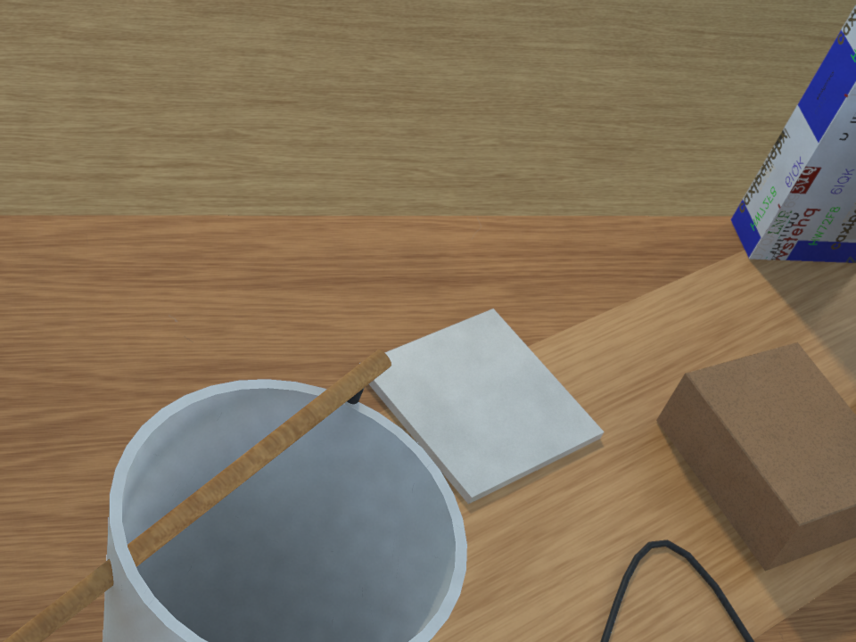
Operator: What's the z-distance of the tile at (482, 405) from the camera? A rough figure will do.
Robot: About 36 inches.
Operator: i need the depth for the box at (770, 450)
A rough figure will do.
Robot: About 35 inches.
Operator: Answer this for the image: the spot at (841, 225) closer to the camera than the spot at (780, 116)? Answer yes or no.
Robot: Yes.
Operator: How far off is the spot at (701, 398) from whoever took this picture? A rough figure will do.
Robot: About 36 inches.
